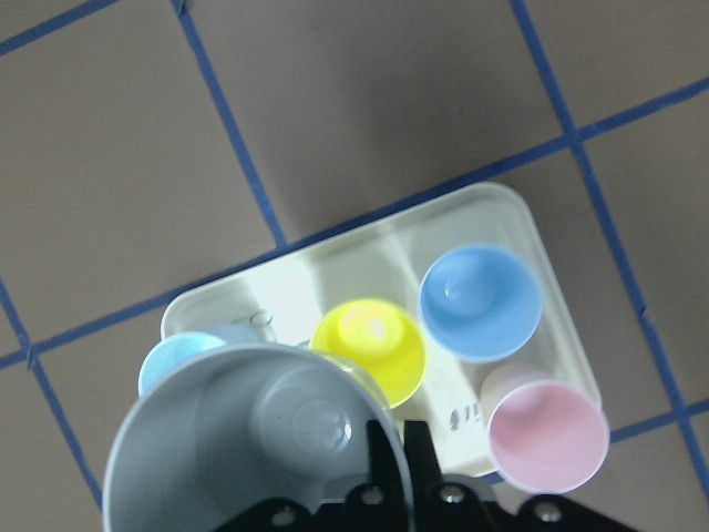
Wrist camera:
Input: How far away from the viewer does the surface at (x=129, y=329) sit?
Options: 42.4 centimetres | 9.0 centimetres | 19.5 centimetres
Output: 42.4 centimetres
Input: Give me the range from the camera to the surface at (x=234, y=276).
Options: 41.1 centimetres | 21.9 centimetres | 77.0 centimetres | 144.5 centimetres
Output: 41.1 centimetres
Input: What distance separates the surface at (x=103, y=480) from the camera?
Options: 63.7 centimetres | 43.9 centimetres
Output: 43.9 centimetres
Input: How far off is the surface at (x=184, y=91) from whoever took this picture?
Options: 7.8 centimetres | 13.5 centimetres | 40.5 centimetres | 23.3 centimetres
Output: 40.5 centimetres
